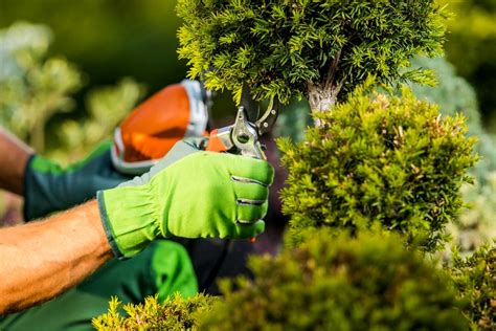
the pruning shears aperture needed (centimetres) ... 5.0
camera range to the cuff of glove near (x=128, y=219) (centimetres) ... 109.8
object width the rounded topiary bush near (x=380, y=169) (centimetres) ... 16.3
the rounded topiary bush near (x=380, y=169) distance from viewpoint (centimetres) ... 95.4
